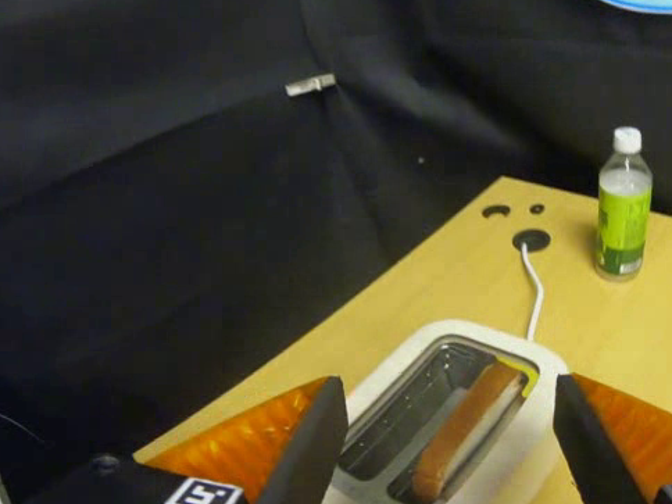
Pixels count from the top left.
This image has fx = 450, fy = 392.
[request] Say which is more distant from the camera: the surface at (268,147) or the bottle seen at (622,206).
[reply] It would be the surface at (268,147).
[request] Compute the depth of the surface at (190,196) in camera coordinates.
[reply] 828 mm.
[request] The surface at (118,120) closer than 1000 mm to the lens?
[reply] Yes
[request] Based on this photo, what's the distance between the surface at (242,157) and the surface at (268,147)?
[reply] It comes to 61 mm.
